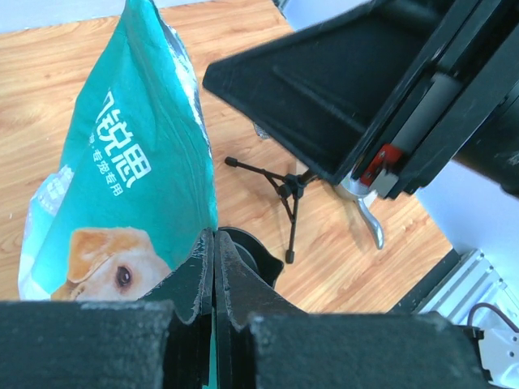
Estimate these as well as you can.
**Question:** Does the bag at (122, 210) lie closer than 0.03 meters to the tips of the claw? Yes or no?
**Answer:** No.

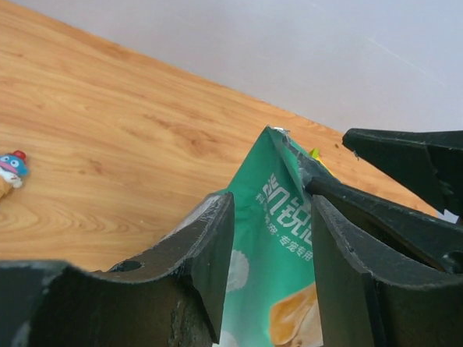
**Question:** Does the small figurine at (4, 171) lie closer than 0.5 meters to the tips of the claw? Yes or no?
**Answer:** Yes.

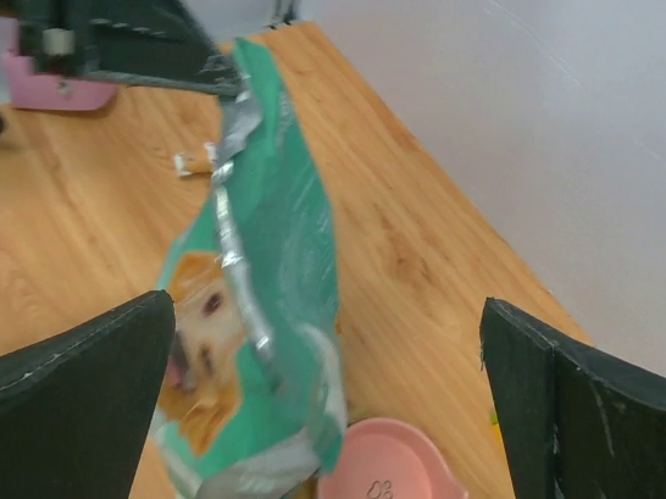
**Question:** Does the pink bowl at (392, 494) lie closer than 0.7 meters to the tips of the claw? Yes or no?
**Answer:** Yes.

